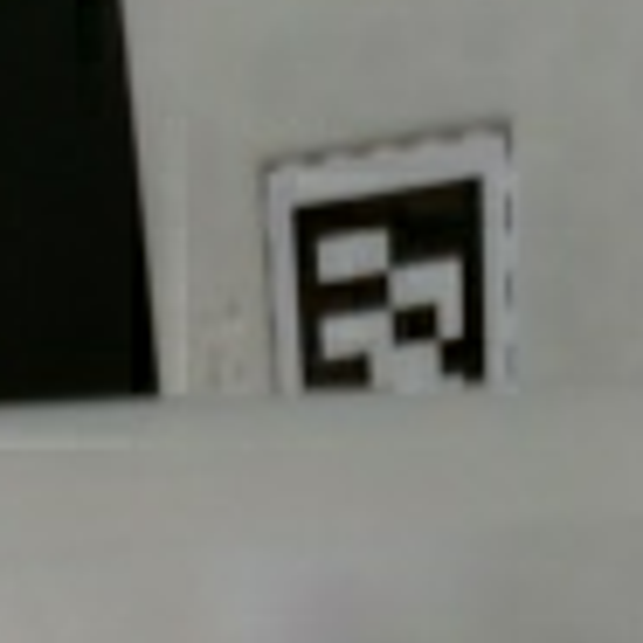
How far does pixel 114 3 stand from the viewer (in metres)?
0.122

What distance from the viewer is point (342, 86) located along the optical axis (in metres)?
0.112

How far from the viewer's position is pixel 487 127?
0.113 meters

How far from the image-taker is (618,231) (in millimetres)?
115

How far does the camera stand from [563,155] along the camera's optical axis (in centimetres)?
11.3

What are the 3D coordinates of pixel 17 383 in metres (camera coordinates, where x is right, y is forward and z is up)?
(-0.036, 0.131, -0.004)

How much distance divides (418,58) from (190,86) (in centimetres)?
2.3

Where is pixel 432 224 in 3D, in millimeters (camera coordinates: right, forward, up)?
(12, 114, 6)

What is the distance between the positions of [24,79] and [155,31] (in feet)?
0.067

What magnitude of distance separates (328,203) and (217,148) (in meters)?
0.012

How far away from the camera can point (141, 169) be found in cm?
11.5

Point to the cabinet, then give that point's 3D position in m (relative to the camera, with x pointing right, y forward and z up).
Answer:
(618, 86), at (0.031, 0.112, 0.014)

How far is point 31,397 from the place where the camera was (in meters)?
0.132

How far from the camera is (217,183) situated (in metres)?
0.114

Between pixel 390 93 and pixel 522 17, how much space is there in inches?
0.56
